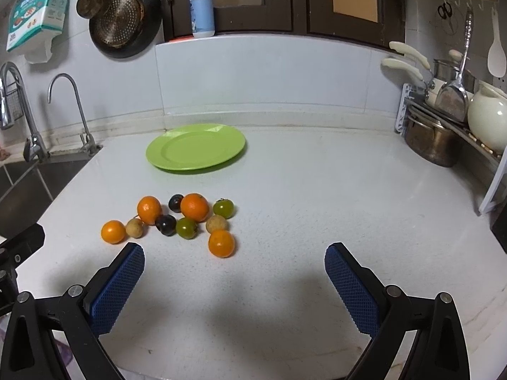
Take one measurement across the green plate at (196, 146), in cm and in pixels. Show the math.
Real span ~ 21.6 cm
Edge pixels: (145, 155), (244, 138)
Span in the image = sqrt((244 - 145)**2 + (155 - 138)**2) = 100 px
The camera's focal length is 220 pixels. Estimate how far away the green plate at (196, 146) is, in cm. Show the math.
Distance from the camera = focal length * real span / span in the image = 220 * 21.6 / 100 = 47.5 cm
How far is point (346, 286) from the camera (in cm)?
7.8
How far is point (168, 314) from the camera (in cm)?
18.7
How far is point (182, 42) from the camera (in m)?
0.464
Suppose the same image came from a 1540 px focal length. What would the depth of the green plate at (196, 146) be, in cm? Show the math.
Distance from the camera = focal length * real span / span in the image = 1540 * 21.6 / 100 = 332.6 cm
